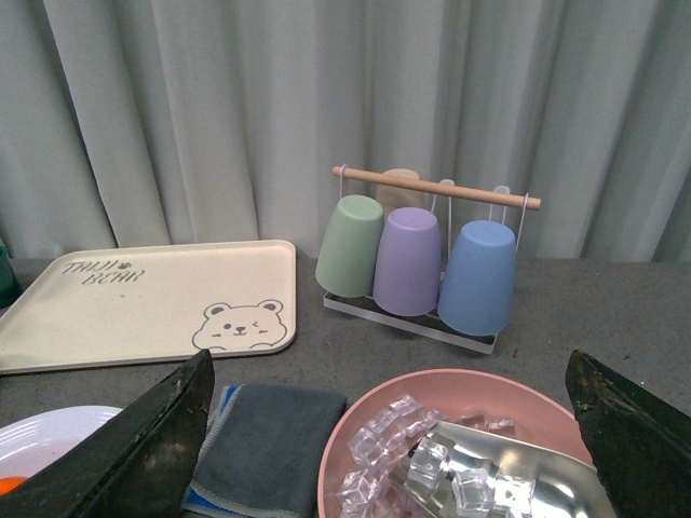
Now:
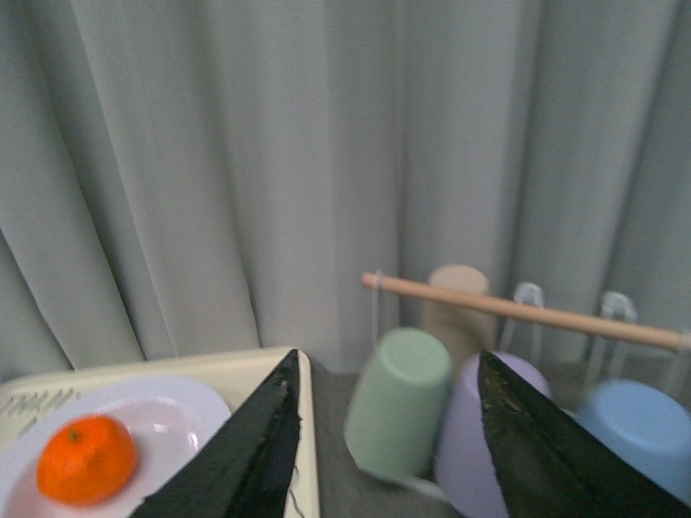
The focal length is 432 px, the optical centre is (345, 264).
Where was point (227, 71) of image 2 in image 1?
[247, 22]
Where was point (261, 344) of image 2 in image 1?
[260, 237]
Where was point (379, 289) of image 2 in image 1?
[343, 177]
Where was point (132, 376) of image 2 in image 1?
[162, 253]
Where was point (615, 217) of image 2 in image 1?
[520, 147]
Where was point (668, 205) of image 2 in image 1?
[562, 143]
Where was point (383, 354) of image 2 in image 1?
[340, 205]
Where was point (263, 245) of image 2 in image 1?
[266, 155]
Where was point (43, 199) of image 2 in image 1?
[112, 107]
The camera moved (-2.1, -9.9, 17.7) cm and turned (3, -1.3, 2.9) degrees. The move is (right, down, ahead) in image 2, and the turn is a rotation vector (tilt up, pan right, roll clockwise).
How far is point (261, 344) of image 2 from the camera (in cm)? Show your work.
In image 1: (260, 237)
Lens distortion: small
With the camera's turn undone = (260, 237) rotated by (-3, 1.3, -2.9) degrees = (270, 264)
Shift in y = 264 - 344 = -80 px
Pixels from centre = 264 - 264 = 0 px
Depth = (focal length * move down - pixels from centre * move ahead) / shift = (432 * (-9.9) - 0 * 17.7) / (-80) = (-4276.8 - 0) / (-80) = -4276.8 / (-80) = 53.5 cm
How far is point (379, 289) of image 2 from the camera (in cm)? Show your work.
In image 1: (343, 177)
Lens distortion: small
With the camera's turn undone = (343, 177) rotated by (-3, 1.3, -2.9) degrees = (349, 200)
Shift in y = 200 - 289 = -89 px
Pixels from centre = 200 - 264 = -64 px
Depth = (focal length * move down - pixels from centre * move ahead) / shift = (432 * (-9.9) - (-64) * 17.7) / (-89) = (-4276.8 - (-1132.8)) / (-89) = -3144 / (-89) = 35.3 cm
